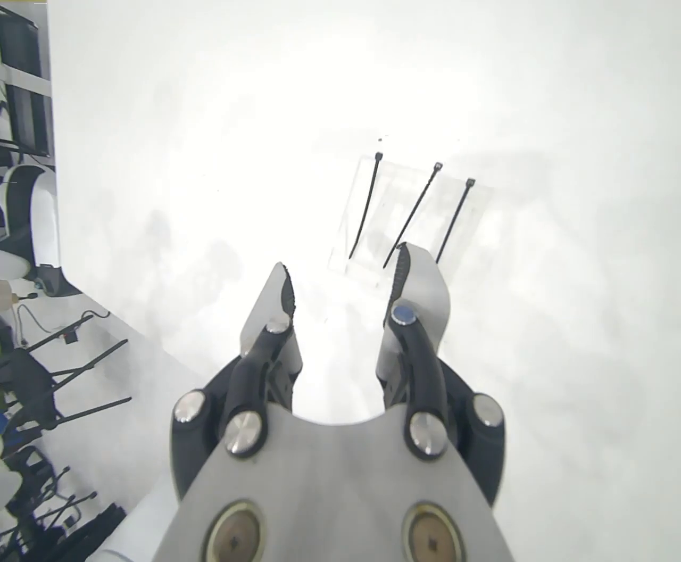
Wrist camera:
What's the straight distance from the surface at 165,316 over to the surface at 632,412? 53.4 centimeters
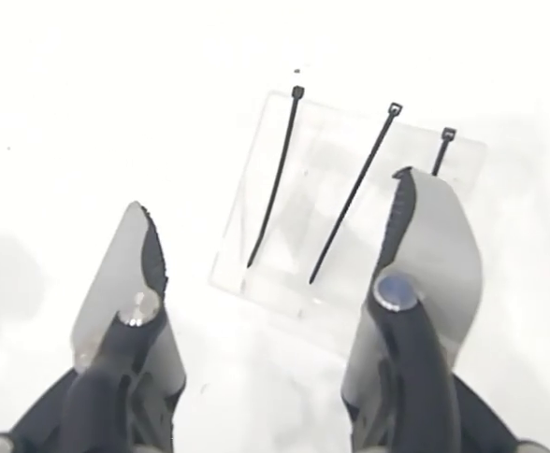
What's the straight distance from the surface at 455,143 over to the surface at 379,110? 4.1 centimeters
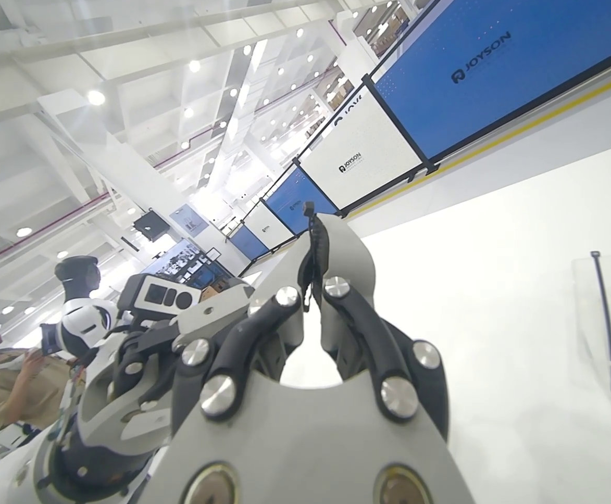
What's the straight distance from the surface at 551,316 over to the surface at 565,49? 201.0 centimeters
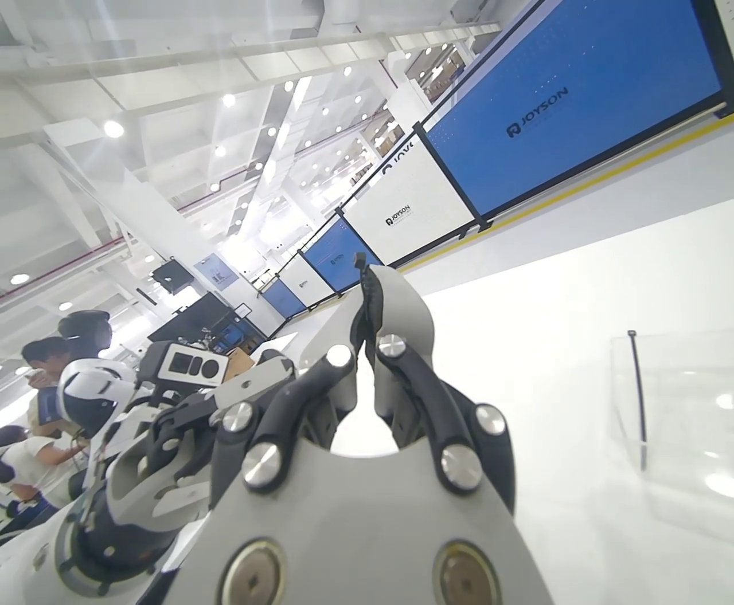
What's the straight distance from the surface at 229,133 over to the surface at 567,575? 516.1 centimeters
